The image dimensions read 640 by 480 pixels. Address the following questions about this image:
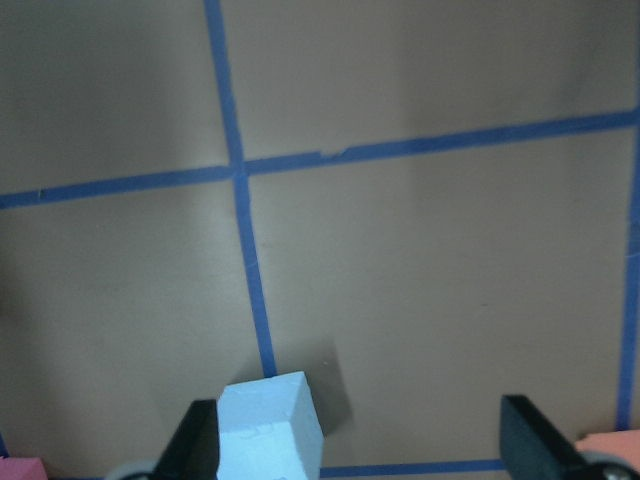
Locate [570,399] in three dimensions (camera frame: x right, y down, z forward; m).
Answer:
(0.174, 0.112, 0.325)

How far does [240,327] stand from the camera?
0.332m

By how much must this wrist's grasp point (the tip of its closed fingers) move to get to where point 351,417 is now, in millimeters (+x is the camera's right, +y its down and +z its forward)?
(10, 74, 185)

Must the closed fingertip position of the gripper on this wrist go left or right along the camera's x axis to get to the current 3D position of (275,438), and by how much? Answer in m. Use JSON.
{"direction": "left", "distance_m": 0.040}

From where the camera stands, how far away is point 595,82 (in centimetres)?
26.6

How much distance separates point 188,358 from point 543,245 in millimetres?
258

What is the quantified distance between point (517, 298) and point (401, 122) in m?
0.139

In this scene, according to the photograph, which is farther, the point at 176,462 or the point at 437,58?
the point at 437,58

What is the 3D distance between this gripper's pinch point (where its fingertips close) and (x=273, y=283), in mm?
168

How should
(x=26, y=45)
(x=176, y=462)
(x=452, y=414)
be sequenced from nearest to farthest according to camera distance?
(x=176, y=462) < (x=26, y=45) < (x=452, y=414)

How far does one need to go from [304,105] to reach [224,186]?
0.241ft

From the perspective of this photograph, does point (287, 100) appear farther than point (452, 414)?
No

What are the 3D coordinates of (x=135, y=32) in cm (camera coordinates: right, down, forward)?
(-11.3, -12.6, 28.1)

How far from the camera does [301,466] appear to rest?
0.952 feet

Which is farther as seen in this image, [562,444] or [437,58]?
[437,58]

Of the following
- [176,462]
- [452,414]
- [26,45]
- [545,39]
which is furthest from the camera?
[452,414]

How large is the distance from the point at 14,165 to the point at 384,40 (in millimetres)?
255

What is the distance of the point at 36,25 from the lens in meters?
0.284

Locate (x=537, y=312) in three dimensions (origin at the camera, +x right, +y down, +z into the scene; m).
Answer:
(0.143, 0.048, 0.309)

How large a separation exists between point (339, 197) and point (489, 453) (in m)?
0.221

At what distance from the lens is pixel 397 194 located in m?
0.295

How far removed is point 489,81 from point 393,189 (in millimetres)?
83

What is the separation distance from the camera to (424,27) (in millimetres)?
266

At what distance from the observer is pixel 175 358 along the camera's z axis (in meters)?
0.343

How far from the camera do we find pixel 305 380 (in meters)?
0.336

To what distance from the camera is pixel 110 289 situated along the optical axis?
0.332 m

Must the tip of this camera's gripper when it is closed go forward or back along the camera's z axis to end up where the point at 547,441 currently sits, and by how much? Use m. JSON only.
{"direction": "back", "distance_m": 0.045}
